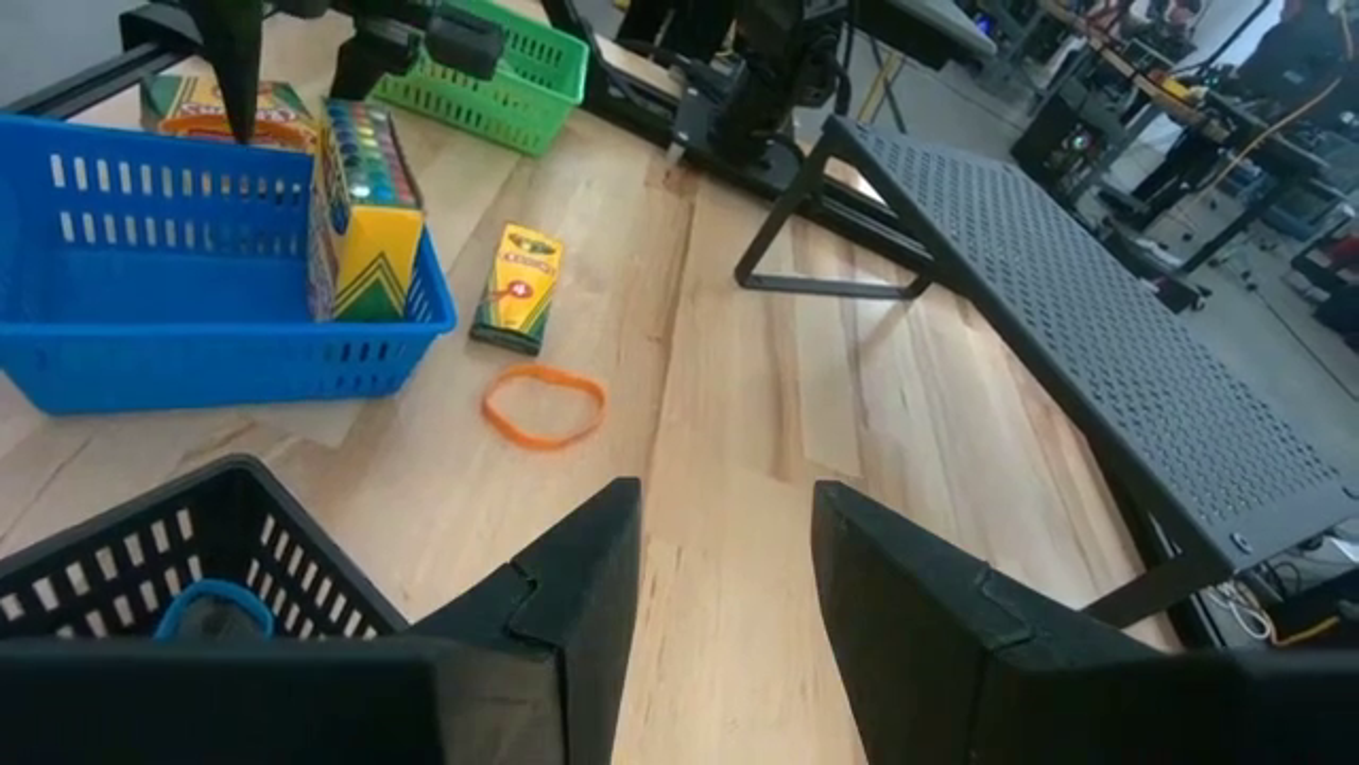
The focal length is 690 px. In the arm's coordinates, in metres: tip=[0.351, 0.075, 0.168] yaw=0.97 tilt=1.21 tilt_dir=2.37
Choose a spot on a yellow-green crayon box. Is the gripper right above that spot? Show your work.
Yellow-green crayon box: at (366, 194)
Where the gripper would land: below the image
Gap right in the image ≈ -0.098 m
Gap up in the image ≈ 0.162 m
Image right, in the arm's axes = (cos(yaw), sin(yaw)) = (cos(0.97), sin(0.97)) = (0.565, 0.825)
Image up, in the arm's axes = (-sin(yaw), cos(yaw)) = (-0.825, 0.565)
Move = gap right × image right + gap up × image up = -0.098 × (0.565, 0.825) + 0.162 × (-0.825, 0.565) = (-0.189, 0.011) m
Target = tip + move = (0.351, 0.075) + (-0.189, 0.011) = (0.162, 0.086) m
Distance to move = √((-0.189)² + 0.011²) = 0.189 m
Lined up (within 0.02 m)? 0.189 ≥ 0.02, so no
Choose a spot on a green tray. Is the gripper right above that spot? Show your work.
Green tray: at (512, 109)
Where the gripper would land: below the image
Gap right in the image ≈ -0.071 m
Gap up in the image ≈ 0.412 m
Image right, in the arm's axes = (cos(yaw), sin(yaw)) = (cos(0.97), sin(0.97)) = (0.565, 0.825)
Image up, in the arm's axes = (-sin(yaw), cos(yaw)) = (-0.825, 0.565)
Move = gap right × image right + gap up × image up = -0.071 × (0.565, 0.825) + 0.412 × (-0.825, 0.565) = (-0.380, 0.174) m
Target = tip + move = (0.351, 0.075) + (-0.380, 0.174) = (-0.029, 0.249) m
Distance to move = √((-0.380)² + 0.174²) = 0.418 m
Lined up (within 0.02 m)? 0.418 ≥ 0.02, so no
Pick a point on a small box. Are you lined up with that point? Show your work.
Small box: at (181, 98)
Where the gripper would land: below the image
Gap right in the image ≈ -0.219 m
Gap up in the image ≈ 0.285 m
Image right, in the arm's axes = (cos(yaw), sin(yaw)) = (cos(0.97), sin(0.97)) = (0.565, 0.825)
Image up, in the arm's axes = (-sin(yaw), cos(yaw)) = (-0.825, 0.565)
Move = gap right × image right + gap up × image up = -0.219 × (0.565, 0.825) + 0.285 × (-0.825, 0.565) = (-0.359, -0.020) m
Target = tip + move = (0.351, 0.075) + (-0.359, -0.020) = (-0.008, 0.055) m
Distance to move = √((-0.359)² + (-0.020)²) = 0.360 m
Lined up (within 0.02 m)? 0.360 ≥ 0.02, so no
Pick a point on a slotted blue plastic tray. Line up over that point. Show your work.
Slotted blue plastic tray: at (153, 224)
Where the gripper would land: below the image
Gap right in the image ≈ -0.192 m
Gap up in the image ≈ 0.203 m
Image right, in the arm's axes = (cos(yaw), sin(yaw)) = (cos(0.97), sin(0.97)) = (0.565, 0.825)
Image up, in the arm's axes = (-sin(yaw), cos(yaw)) = (-0.825, 0.565)
Move = gap right × image right + gap up × image up = -0.192 × (0.565, 0.825) + 0.203 × (-0.825, 0.565) = (-0.276, -0.044) m
Target = tip + move = (0.351, 0.075) + (-0.276, -0.044) = (0.075, 0.031) m
Distance to move = √((-0.276)² + (-0.044)²) = 0.279 m
Lined up before moving (within 0.02 m)? 0.279 ≥ 0.02, so no
